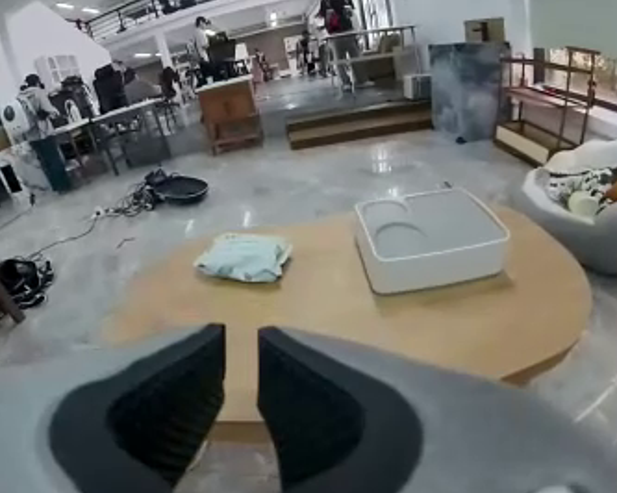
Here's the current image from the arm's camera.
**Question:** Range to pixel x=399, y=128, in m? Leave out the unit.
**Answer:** 2.74

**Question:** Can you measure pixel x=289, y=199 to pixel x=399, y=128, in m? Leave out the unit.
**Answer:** 1.61

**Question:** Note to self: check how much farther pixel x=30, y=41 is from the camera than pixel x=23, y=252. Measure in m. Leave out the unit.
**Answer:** 0.73

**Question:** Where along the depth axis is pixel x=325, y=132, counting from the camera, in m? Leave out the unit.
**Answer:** 2.76

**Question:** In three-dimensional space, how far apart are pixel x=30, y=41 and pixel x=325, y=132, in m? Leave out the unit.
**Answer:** 5.08

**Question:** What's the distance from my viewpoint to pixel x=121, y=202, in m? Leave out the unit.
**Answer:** 2.14

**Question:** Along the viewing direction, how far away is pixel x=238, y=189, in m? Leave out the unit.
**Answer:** 2.12

